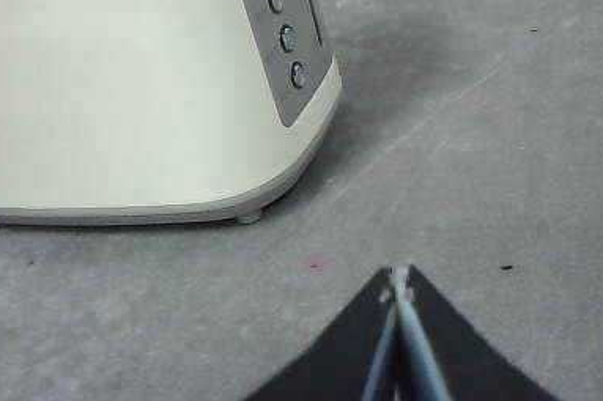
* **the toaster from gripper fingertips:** 0.24 meters
